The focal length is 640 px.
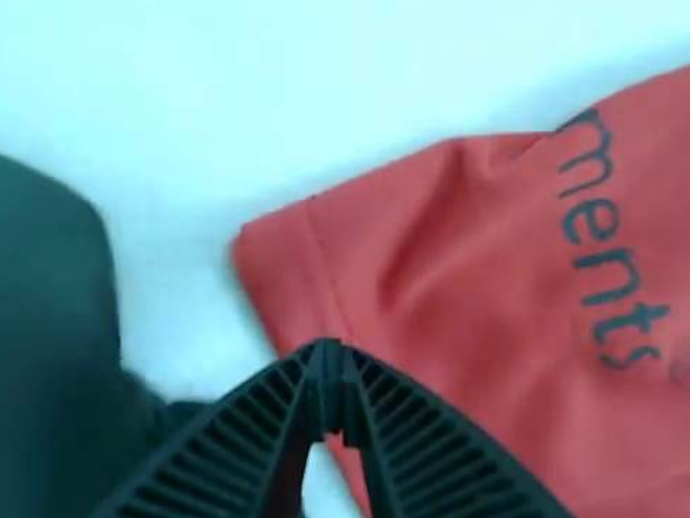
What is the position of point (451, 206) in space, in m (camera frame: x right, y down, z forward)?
(0.025, -0.013, 0.152)

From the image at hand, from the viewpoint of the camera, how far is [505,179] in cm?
14.8

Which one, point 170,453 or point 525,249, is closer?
point 170,453

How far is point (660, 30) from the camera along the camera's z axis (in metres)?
0.139

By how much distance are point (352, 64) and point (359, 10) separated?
12 mm

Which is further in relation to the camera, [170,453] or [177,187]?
[177,187]

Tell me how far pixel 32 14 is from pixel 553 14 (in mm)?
117

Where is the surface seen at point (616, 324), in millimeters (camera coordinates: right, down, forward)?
(66, 16, 155)

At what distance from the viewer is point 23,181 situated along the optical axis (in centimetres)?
15.0

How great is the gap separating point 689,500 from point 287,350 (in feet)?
0.381

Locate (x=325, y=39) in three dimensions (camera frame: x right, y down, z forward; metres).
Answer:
(-0.004, -0.049, 0.146)

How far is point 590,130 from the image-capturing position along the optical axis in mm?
145

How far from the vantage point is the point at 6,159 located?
0.504ft

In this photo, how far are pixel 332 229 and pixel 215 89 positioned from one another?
42 mm

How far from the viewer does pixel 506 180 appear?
14.8 cm

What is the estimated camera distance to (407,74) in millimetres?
147

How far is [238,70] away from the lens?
15.0 centimetres

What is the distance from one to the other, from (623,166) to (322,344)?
0.264 ft

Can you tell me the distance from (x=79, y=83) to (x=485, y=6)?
0.311ft

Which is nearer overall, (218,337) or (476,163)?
(476,163)

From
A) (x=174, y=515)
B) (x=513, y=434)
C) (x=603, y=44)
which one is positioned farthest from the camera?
(x=513, y=434)

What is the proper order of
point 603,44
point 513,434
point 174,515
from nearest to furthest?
point 174,515 < point 603,44 < point 513,434

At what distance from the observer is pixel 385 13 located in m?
0.143
